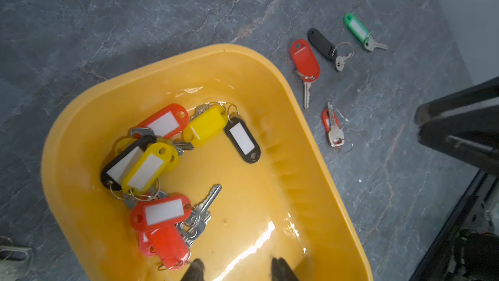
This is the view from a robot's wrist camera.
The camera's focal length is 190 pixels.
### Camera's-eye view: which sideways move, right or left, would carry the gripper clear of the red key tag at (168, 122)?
right

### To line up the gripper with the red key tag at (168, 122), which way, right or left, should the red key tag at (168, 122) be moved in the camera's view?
right

